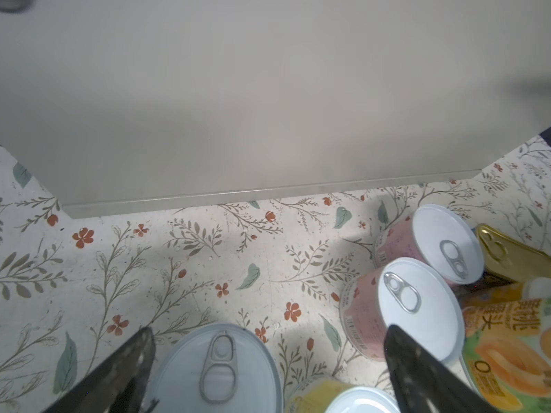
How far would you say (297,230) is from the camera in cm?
25.9

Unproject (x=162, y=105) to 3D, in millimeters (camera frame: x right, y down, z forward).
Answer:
(-67, -56, 135)

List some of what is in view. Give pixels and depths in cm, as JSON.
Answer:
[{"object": "blue-green can", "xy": [220, 365], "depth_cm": 13.6}]

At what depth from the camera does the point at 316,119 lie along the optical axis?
0.585 ft

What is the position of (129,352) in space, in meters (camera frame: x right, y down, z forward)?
(-0.049, 0.046, 0.077)

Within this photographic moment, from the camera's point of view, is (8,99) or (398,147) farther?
(398,147)

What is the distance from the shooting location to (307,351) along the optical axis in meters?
0.21

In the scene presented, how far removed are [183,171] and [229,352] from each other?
13.1 cm

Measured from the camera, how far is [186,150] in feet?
0.56

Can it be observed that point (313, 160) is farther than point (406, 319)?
Yes

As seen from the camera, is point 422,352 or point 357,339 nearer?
point 422,352

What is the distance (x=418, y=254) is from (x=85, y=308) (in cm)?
28.3

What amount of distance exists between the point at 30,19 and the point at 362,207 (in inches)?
11.89

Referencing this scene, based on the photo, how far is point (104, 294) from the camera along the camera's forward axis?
0.18 m

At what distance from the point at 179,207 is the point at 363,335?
202 millimetres

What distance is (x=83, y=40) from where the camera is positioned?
99 millimetres

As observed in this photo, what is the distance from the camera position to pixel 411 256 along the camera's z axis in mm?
222

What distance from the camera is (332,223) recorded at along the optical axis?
0.28 metres
